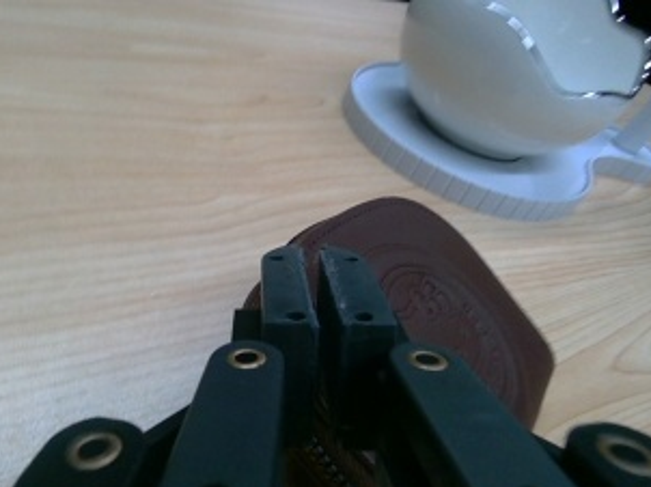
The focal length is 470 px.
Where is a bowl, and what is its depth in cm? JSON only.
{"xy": [527, 70], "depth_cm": 22.2}
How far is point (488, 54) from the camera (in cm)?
22.6
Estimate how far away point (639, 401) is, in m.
0.19
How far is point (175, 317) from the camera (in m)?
0.17
